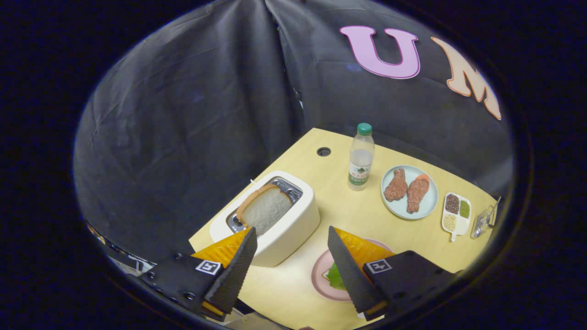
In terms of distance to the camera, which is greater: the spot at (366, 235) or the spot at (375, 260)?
The spot at (366, 235).
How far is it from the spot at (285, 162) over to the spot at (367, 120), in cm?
Around 41.3cm.
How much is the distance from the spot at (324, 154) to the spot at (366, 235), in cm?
Around 38.5cm.
